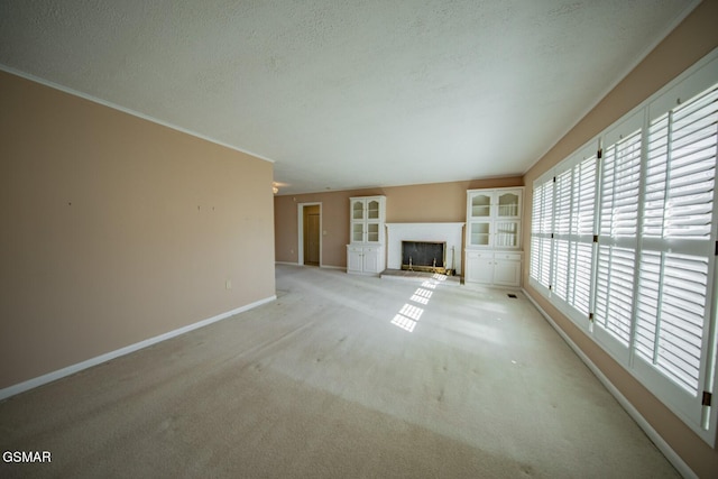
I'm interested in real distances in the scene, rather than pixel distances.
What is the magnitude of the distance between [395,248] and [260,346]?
431 centimetres

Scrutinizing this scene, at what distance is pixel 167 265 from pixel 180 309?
1.80 feet

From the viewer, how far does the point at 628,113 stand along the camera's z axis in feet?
5.41

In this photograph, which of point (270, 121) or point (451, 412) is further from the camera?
point (270, 121)

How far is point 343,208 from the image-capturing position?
22.5 ft

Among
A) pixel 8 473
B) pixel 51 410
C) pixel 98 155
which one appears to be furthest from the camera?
pixel 98 155

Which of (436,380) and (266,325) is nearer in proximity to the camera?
(436,380)

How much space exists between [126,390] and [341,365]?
5.56 feet

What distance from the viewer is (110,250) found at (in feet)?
7.34

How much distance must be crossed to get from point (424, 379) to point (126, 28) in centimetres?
313

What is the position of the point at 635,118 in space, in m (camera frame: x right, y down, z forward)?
(1.88, -0.82, 1.58)

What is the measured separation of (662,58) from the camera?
1414mm

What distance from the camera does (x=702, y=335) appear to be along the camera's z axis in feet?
3.53

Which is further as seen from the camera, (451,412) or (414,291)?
(414,291)

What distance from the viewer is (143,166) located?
8.01 ft

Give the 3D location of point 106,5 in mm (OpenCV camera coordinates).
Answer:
(-1319, -1222, 1212)

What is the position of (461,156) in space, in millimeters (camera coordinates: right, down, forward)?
(1655, -1338, 3748)

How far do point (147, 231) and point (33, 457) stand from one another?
1816mm

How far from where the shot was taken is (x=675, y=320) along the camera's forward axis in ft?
4.00

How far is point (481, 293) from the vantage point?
4496 mm

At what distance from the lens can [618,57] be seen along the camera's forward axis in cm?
158

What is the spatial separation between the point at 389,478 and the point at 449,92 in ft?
8.75

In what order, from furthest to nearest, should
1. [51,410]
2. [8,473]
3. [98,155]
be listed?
[98,155]
[51,410]
[8,473]
